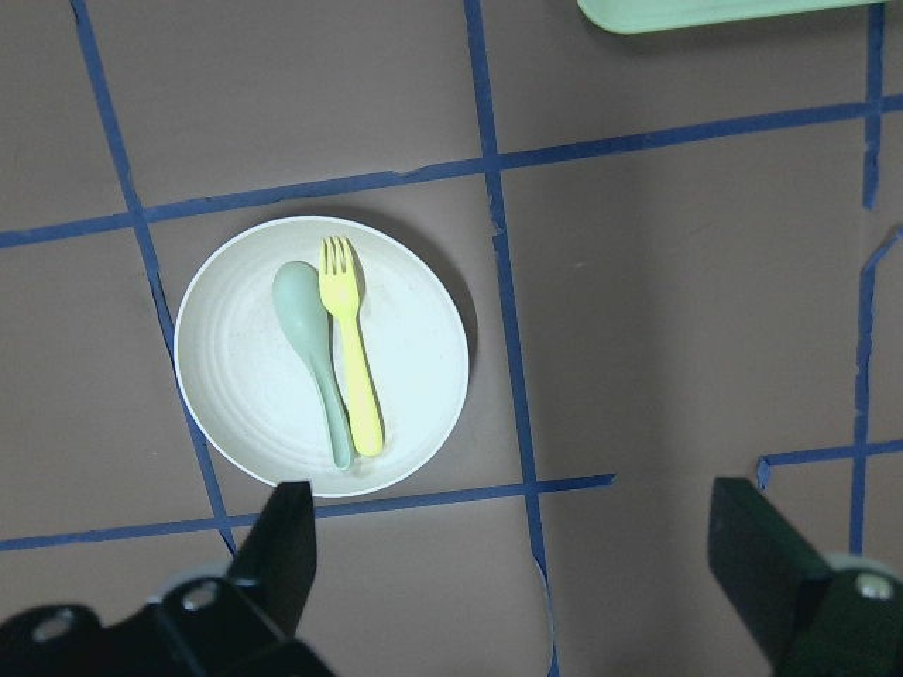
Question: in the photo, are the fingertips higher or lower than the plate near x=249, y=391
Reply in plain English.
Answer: In the photo, the fingertips appear lower than the plate near x=249, y=391.

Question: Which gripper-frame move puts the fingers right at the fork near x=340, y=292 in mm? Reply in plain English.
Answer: The fork is 98mm left, 10mm up and 278mm forward.

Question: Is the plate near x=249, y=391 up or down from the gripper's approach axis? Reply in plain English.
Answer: In the tool frame, the vertical direction toward the plate near x=249, y=391 is down.

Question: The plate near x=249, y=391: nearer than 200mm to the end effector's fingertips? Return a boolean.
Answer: false

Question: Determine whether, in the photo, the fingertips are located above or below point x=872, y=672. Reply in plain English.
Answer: In the photo, the fingertips are above point x=872, y=672.

